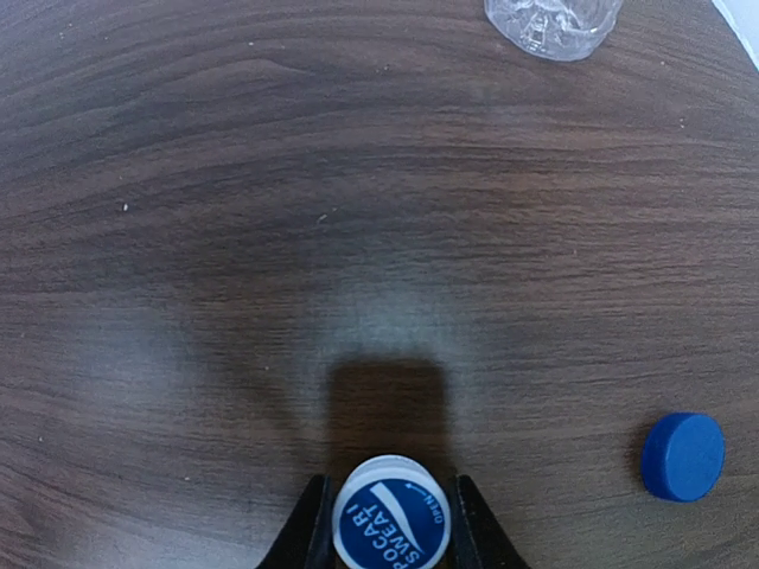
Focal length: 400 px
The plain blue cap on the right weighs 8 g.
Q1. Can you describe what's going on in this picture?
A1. A gripper with dark fingers is holding a white-rimmed bottle cap with a blue printed top over a dark wood-grain surface. A plain blue cap sits off to the right, and a clear plastic object is partly visible at the top. A pale edge shows in the top right corner.

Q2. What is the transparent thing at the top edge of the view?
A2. It looks like part of a clear plastic item, perhaps the base of a bottle.

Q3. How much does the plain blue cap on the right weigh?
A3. 8 g

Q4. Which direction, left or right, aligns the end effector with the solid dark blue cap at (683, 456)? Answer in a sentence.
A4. Horizontally, the solid dark blue cap at (683, 456) is offset from the gripper to the right.

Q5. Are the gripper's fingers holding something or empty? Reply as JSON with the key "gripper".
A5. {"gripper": "holding something"}

